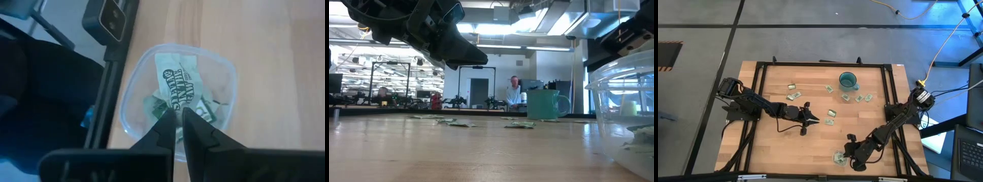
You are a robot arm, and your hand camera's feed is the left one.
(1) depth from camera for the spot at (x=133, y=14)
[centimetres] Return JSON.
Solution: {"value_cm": 23.9}
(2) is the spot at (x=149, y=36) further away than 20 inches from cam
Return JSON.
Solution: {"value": false}
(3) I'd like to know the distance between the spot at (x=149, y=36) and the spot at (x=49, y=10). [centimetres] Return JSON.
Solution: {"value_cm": 201.8}
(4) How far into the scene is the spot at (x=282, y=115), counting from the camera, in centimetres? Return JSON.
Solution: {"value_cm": 15.0}
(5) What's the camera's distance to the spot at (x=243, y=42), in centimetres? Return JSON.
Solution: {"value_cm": 18.3}
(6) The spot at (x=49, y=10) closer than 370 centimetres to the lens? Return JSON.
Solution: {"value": true}
